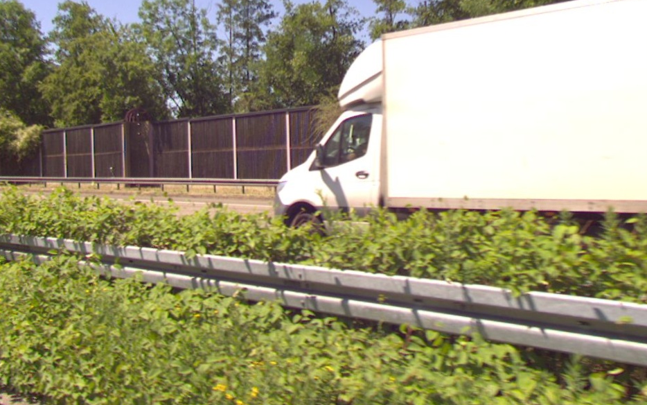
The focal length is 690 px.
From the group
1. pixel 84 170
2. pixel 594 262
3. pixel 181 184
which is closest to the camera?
pixel 594 262

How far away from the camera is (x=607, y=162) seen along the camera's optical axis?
7.73 m

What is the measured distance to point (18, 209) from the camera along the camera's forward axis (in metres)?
7.64

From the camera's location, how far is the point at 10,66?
163 ft

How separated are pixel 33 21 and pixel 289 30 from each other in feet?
121

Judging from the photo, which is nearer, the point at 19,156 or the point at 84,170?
the point at 84,170

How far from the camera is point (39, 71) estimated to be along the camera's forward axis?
52.3 meters

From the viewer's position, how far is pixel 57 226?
7.11 meters

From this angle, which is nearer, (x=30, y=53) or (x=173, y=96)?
(x=173, y=96)

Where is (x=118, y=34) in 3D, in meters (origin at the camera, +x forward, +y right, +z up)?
(47.32, -14.49, 11.46)

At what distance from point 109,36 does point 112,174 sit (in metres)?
12.1

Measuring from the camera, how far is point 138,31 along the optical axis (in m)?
41.7

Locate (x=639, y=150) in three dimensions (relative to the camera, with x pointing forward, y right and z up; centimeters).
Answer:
(752, 336, 55)

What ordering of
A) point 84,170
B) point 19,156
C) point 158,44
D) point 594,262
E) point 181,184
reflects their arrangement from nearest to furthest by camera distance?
point 594,262 → point 181,184 → point 158,44 → point 84,170 → point 19,156

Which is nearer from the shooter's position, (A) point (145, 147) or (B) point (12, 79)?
(A) point (145, 147)

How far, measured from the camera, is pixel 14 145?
157 ft

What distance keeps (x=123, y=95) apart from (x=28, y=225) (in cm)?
3819

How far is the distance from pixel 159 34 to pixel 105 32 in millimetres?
7056

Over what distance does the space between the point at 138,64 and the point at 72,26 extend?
13.7m

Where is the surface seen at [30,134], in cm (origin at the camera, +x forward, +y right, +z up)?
(4669, -2027, 455)

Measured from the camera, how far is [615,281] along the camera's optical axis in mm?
3983

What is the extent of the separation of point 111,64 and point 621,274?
3959cm

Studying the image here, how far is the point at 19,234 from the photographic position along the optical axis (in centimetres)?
750
